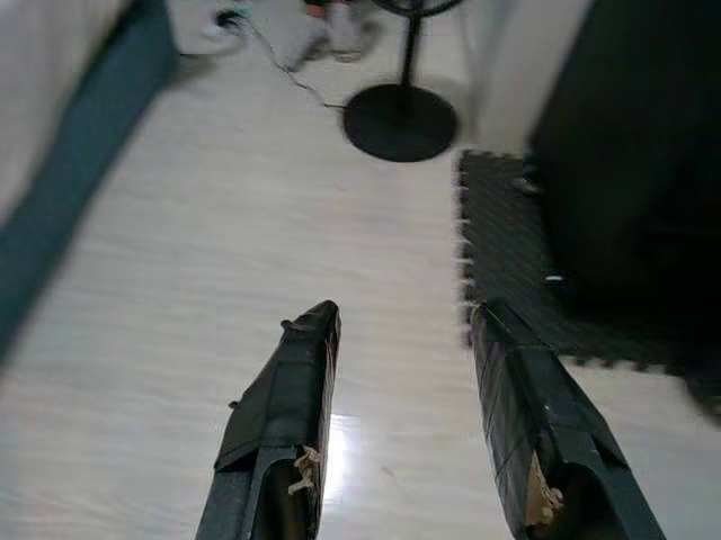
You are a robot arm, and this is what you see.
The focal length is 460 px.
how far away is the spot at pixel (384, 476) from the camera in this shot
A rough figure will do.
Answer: 29 in
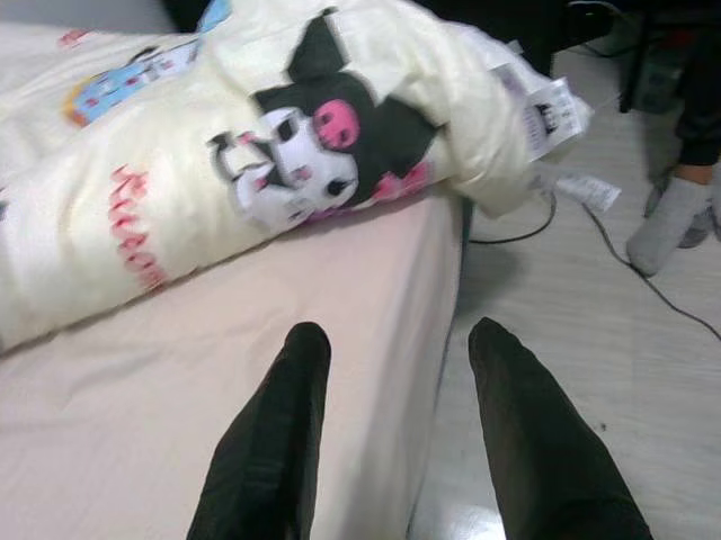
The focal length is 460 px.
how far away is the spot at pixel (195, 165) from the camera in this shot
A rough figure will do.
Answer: 15 in
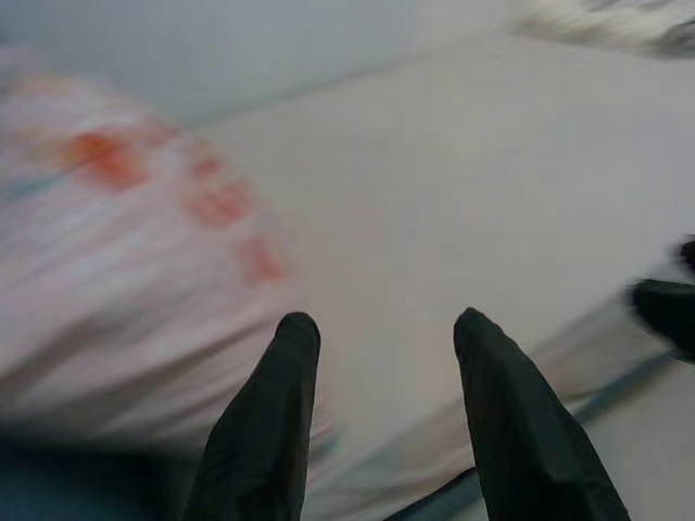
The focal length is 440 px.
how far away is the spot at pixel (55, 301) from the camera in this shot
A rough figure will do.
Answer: 10 in
